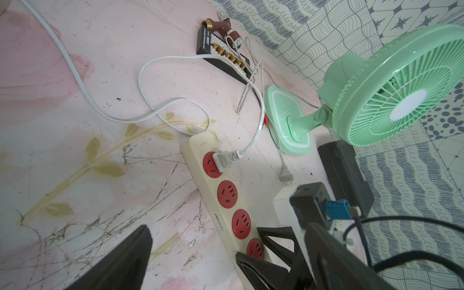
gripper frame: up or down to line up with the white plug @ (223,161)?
Down
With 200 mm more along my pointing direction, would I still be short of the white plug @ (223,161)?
No
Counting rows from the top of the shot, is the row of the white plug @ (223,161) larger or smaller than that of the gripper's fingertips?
Smaller
